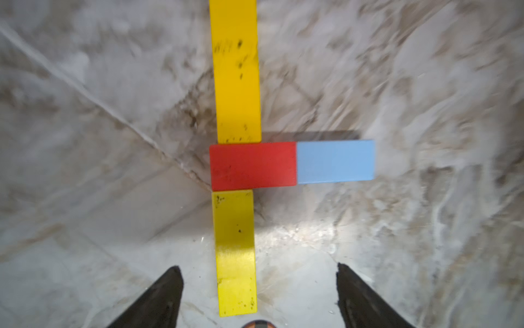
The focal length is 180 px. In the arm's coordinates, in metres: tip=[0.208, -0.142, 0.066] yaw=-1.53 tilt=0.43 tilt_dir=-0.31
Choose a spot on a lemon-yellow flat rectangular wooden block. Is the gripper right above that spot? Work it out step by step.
Lemon-yellow flat rectangular wooden block: at (235, 253)
Going straight down, the gripper lands at: (250, 239)
Offset right in the image: about -0.010 m
Offset up in the image: about -0.010 m
Image right, in the arm's axes = (cos(yaw), sin(yaw)) = (cos(-1.53), sin(-1.53)) = (0.041, -0.999)
Image up, in the arm's axes = (-sin(yaw), cos(yaw)) = (0.999, 0.041)
Move = offset right * image right + offset up * image up = -0.010 * (0.041, -0.999) + (-0.010) * (0.999, 0.041) = (-0.010, 0.010) m
New position = tip + move = (0.208, -0.142) + (-0.010, 0.010) = (0.198, -0.132) m
Distance to move = sqrt((-0.010)^2 + 0.010^2) = 0.014 m
Lined up (within 0.02 m)? 0.014 < 0.02, so yes
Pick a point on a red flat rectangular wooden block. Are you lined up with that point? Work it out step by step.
Red flat rectangular wooden block: at (253, 166)
Going straight down, the gripper lands at: (250, 239)
Offset right in the image: about 0.002 m
Offset up in the image: about 0.051 m
Image right, in the arm's axes = (cos(yaw), sin(yaw)) = (cos(-1.53), sin(-1.53)) = (0.041, -0.999)
Image up, in the arm's axes = (-sin(yaw), cos(yaw)) = (0.999, 0.041)
Move = offset right * image right + offset up * image up = 0.002 * (0.041, -0.999) + 0.051 * (0.999, 0.041) = (0.051, 0.000) m
New position = tip + move = (0.208, -0.142) + (0.051, 0.000) = (0.259, -0.142) m
Distance to move = sqrt(0.051^2 + 0.000^2) = 0.051 m
Lined up (within 0.02 m)? 0.051 >= 0.02, so no
